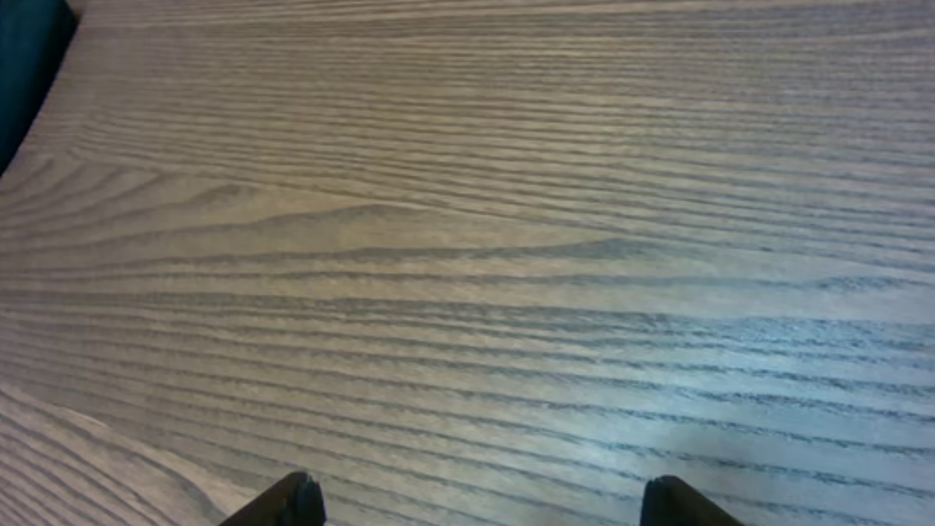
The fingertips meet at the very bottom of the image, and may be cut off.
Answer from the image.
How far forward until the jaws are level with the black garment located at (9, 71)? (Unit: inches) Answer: ~11.7 in
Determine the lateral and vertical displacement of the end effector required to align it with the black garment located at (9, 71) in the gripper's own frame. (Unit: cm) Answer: 28.8 cm left and 5.0 cm up
